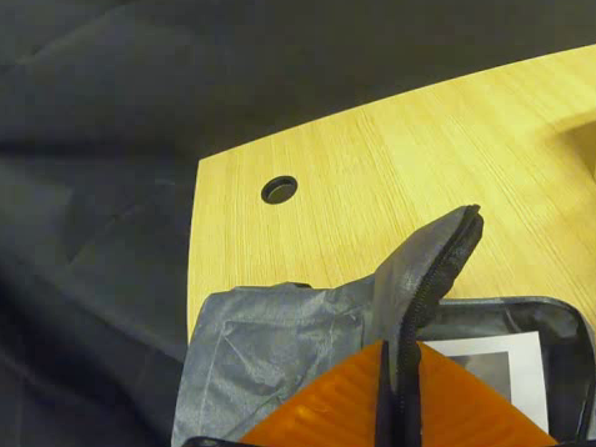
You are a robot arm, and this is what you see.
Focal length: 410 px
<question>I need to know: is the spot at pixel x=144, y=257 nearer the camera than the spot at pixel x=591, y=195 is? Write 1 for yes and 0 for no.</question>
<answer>0</answer>
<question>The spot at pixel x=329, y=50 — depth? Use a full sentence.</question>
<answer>The camera sees the spot at pixel x=329, y=50 at a depth of 54.6 cm.</answer>
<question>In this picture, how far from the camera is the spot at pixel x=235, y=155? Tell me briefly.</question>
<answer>The depth of the spot at pixel x=235, y=155 is 68.9 cm.</answer>
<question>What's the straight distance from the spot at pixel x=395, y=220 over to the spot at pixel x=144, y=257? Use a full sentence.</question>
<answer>Going straight from the spot at pixel x=395, y=220 to the spot at pixel x=144, y=257 covers 54.3 cm.</answer>
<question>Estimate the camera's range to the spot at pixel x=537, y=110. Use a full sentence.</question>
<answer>Relative to the camera, the spot at pixel x=537, y=110 sits at a depth of 51.0 cm.</answer>
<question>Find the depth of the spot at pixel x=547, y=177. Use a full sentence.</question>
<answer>The spot at pixel x=547, y=177 lies at roughly 43.5 cm from the camera.</answer>
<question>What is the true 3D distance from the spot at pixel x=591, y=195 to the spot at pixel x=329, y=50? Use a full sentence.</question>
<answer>Going straight from the spot at pixel x=591, y=195 to the spot at pixel x=329, y=50 covers 44.0 cm.</answer>
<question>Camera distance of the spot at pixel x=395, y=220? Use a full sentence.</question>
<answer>The distance from the camera to the spot at pixel x=395, y=220 comes out to 48.9 cm.</answer>
